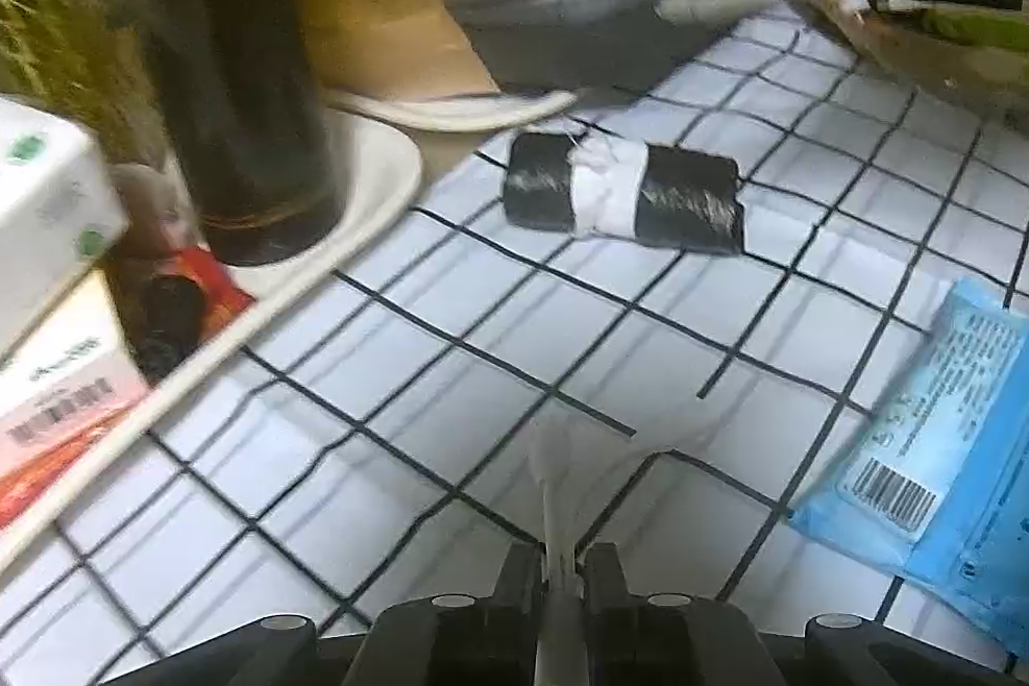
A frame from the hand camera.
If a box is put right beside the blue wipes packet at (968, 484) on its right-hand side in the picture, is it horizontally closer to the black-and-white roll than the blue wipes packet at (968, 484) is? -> no
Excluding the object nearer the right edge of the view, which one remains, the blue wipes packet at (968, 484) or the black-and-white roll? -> the black-and-white roll
